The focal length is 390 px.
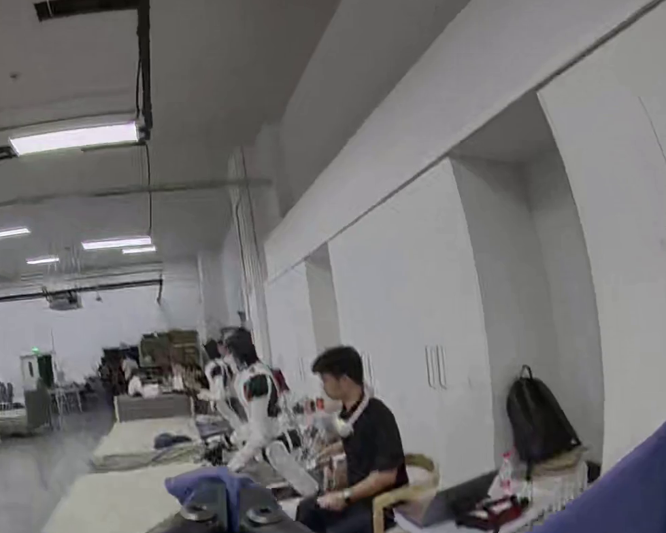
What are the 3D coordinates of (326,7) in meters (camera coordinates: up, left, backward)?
(3.273, -0.099, -4.285)

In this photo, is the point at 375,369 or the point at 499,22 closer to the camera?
the point at 499,22

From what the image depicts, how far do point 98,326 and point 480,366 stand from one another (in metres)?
7.050

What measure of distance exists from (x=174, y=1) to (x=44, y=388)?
6975 mm

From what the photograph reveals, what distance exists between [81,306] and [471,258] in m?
7.217

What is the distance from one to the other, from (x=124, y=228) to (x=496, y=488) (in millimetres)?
7550

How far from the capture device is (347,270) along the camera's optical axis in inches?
136.25

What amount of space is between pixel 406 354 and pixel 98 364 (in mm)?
6357

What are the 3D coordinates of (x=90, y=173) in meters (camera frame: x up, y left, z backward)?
(1.799, 4.152, -5.788)

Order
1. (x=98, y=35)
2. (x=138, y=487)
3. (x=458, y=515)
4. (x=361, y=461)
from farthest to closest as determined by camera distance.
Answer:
(x=98, y=35) → (x=138, y=487) → (x=361, y=461) → (x=458, y=515)

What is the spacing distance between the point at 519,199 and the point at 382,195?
970 millimetres

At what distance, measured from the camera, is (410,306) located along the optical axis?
2.625m

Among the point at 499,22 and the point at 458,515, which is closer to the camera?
the point at 458,515

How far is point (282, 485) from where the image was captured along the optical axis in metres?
2.451

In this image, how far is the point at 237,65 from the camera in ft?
16.410

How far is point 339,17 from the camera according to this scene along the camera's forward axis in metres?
4.339

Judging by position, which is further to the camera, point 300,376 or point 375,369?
point 300,376

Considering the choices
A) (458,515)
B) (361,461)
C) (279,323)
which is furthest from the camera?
(279,323)

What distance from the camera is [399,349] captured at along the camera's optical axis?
2755mm

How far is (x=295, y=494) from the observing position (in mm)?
2257

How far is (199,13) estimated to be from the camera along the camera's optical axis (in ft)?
12.664

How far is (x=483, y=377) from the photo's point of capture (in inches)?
79.21

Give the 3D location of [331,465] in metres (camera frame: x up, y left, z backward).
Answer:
(-1.119, -0.033, -2.013)
